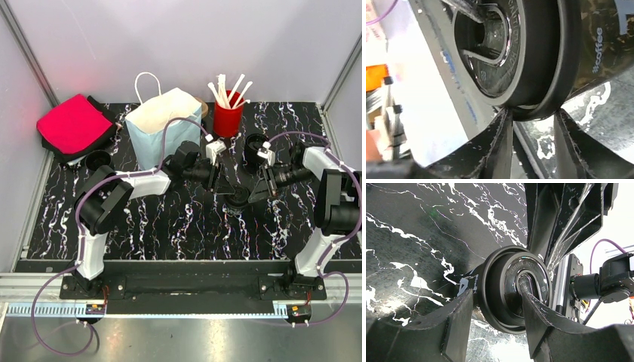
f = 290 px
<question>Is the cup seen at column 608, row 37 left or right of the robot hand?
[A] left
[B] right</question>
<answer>B</answer>
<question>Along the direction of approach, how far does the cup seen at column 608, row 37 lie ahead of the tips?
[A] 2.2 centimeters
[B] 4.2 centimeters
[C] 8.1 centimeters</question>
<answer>A</answer>
